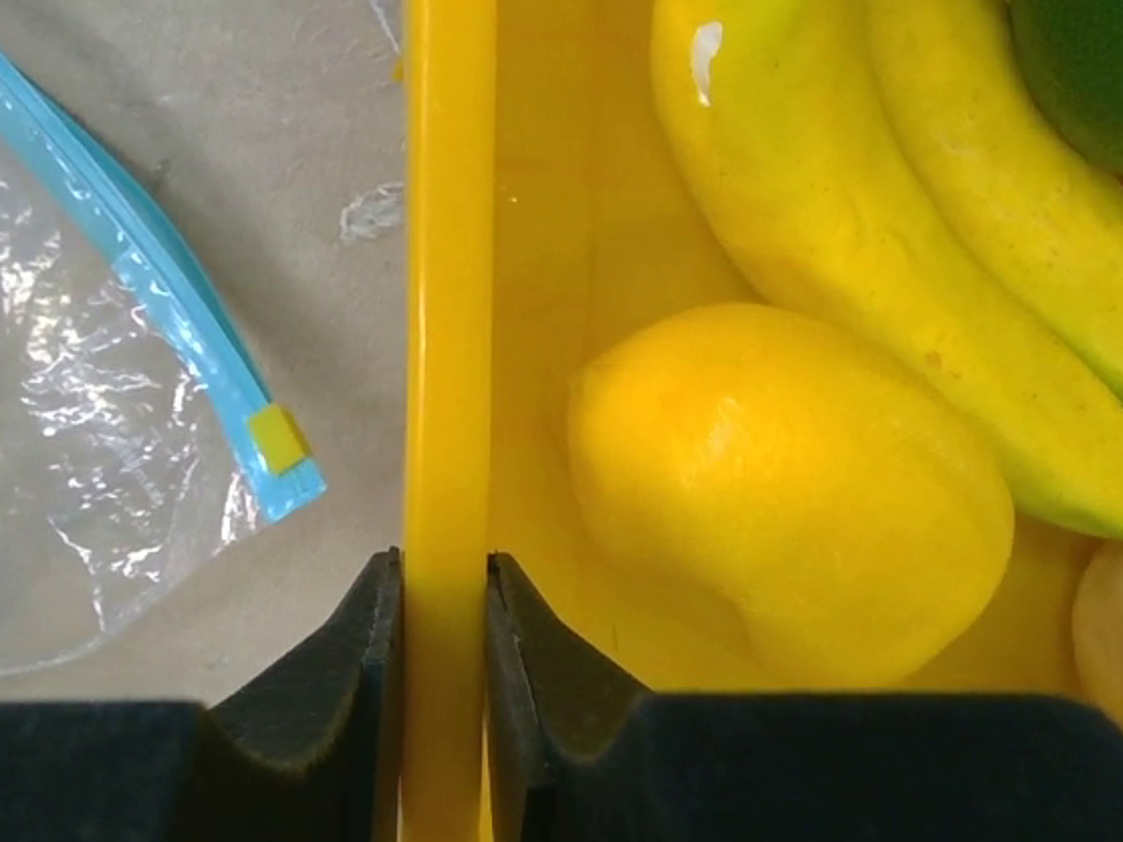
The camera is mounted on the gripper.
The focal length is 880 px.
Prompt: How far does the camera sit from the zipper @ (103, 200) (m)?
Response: The camera sees the zipper @ (103, 200) at a depth of 0.196m.

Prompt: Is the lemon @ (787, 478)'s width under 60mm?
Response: no

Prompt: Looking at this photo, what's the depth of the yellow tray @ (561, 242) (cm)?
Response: The camera sees the yellow tray @ (561, 242) at a depth of 19.4cm.

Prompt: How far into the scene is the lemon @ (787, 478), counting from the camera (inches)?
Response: Relative to the camera, the lemon @ (787, 478) sits at a depth of 5.8in.

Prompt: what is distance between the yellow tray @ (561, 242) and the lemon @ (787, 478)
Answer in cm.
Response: A straight line from the yellow tray @ (561, 242) to the lemon @ (787, 478) would be 7.5cm long.

